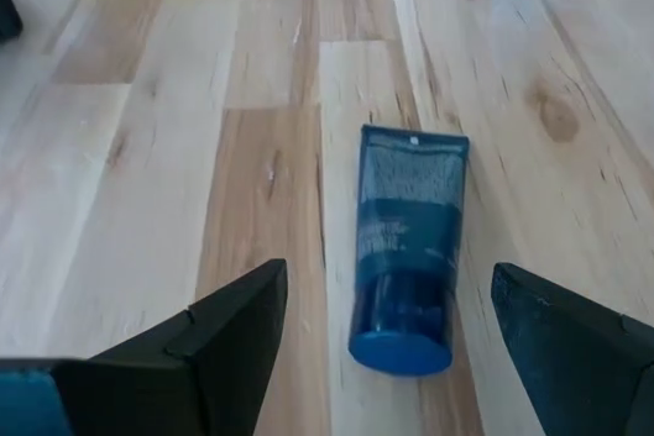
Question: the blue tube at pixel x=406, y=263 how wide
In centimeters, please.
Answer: 3.1 centimeters.

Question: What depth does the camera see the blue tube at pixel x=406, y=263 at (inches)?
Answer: 4.5 inches.

